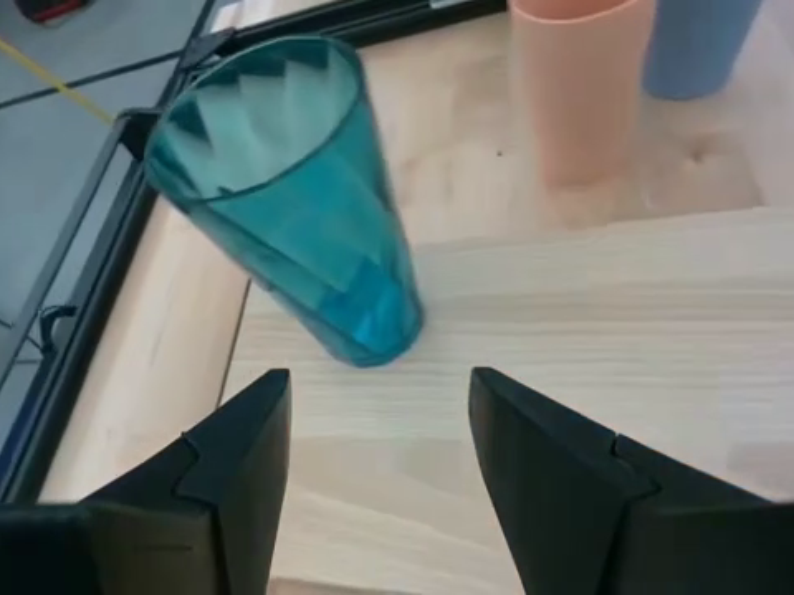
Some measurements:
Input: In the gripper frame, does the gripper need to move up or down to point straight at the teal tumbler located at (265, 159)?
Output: up
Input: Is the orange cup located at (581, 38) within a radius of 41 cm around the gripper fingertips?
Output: yes
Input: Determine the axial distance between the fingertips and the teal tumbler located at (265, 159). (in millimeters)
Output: 160 mm
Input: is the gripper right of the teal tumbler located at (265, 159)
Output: yes
